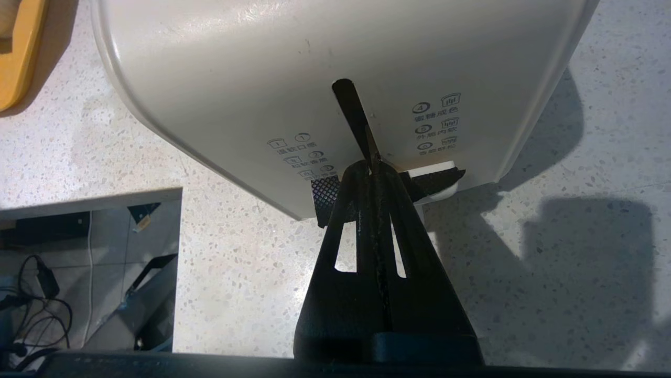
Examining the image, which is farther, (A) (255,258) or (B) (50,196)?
(B) (50,196)

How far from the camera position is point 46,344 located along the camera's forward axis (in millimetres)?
1319

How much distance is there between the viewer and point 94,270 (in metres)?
1.345

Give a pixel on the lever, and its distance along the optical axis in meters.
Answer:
[434,169], 0.142 meters

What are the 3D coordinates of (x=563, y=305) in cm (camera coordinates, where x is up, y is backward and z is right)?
(-6.5, -18.8, 12.8)

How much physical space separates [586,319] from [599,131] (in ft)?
0.363

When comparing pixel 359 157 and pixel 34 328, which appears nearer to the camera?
pixel 359 157

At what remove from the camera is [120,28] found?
0.083 metres

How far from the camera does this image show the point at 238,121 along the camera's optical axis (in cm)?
9.9

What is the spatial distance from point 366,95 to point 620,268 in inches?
7.39

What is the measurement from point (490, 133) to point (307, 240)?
0.146 m

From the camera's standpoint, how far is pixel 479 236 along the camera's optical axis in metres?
0.208

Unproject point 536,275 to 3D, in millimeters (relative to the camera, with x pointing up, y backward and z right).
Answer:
(-50, -195, 117)

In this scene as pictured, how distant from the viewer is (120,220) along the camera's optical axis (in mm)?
1369

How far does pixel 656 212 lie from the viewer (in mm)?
186

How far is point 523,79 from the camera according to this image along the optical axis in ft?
0.309

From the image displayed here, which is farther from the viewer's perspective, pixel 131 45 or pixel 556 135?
pixel 556 135

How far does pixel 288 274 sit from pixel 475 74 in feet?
0.595
